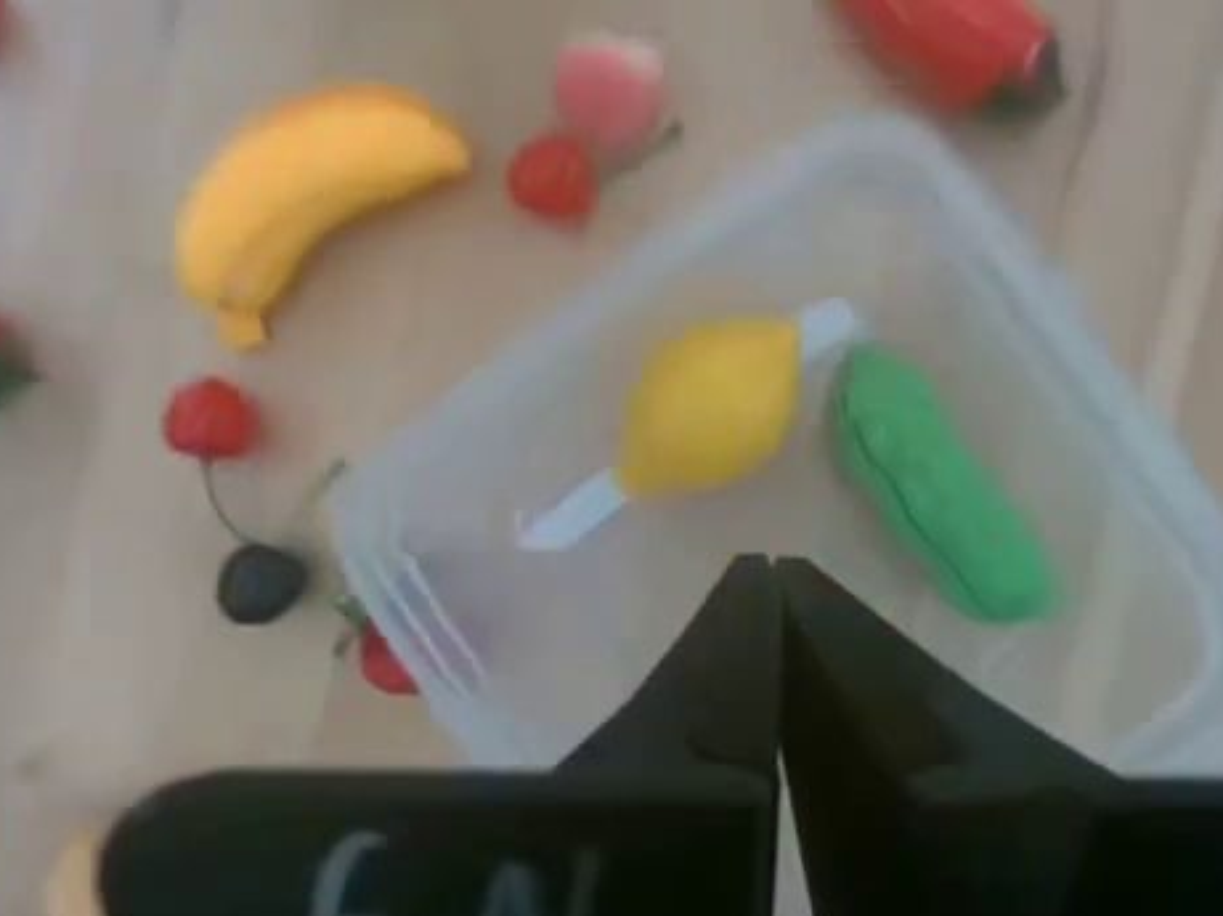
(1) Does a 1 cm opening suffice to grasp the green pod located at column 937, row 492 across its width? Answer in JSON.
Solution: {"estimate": false}
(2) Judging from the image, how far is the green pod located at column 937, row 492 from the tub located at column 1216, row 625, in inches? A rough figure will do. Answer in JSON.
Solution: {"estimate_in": 4}
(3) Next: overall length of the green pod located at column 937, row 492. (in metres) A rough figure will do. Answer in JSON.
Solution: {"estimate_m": 0.09}
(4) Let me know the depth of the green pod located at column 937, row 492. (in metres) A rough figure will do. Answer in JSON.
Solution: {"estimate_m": 0.23}
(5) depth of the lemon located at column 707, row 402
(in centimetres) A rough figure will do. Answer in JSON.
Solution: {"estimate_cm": 22}
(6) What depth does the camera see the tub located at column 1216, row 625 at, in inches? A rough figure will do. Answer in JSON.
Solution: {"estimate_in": 10}
